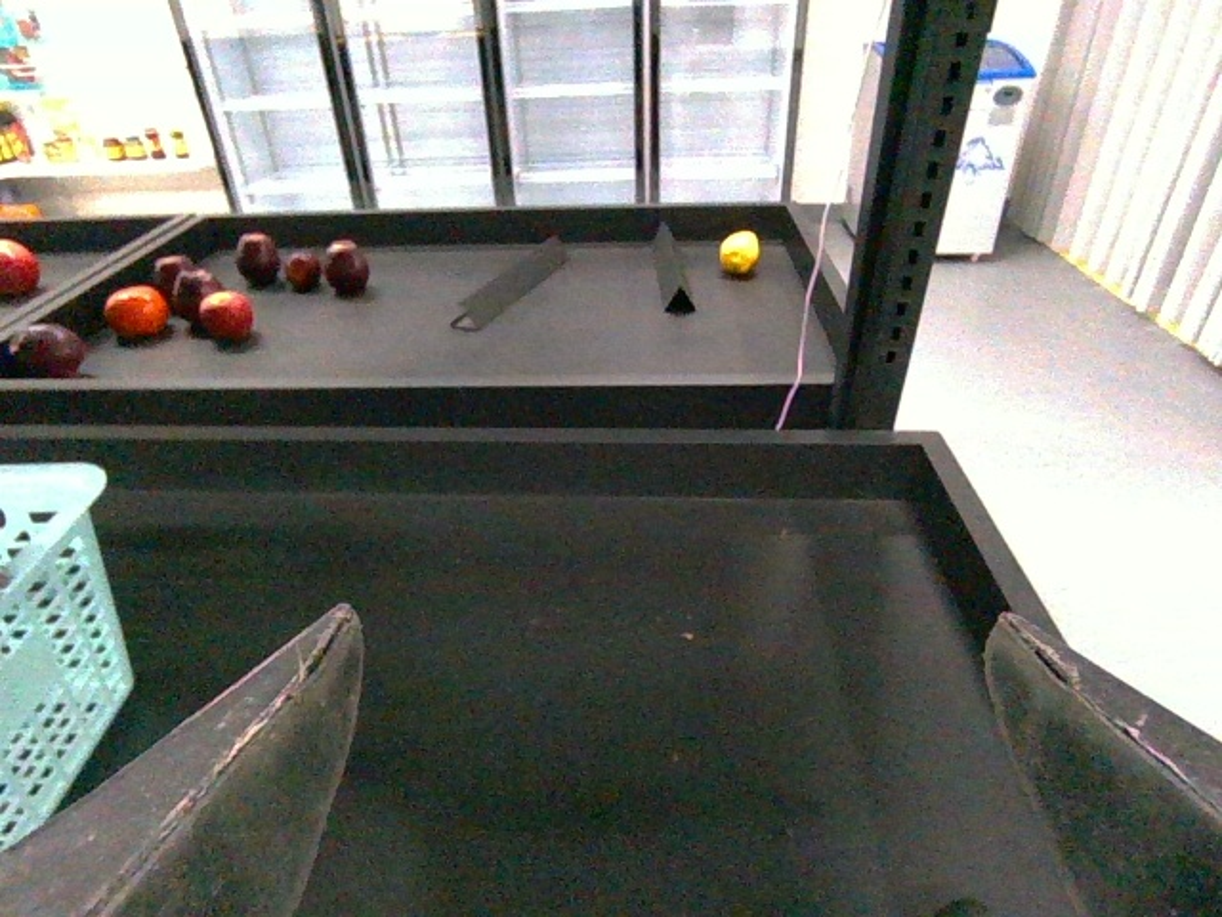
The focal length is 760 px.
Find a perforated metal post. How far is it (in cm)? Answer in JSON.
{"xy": [936, 37], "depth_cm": 58.4}
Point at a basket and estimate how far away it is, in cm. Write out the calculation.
Location: (65, 669)
Edge pixels: (66, 465), (66, 791)
Size in pixels = 791 − 465 = 326 px
Physical size ≈ 22.6 cm
Depth = focal length × physical size ÷ size in pixels = 760 × 22.6 ÷ 326 = 52.7 cm
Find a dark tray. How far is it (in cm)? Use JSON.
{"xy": [676, 682], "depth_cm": 60.6}
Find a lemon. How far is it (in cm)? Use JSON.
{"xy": [739, 249], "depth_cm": 132.0}
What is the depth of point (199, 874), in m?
0.066
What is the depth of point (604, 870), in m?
0.481
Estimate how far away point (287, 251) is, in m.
1.531
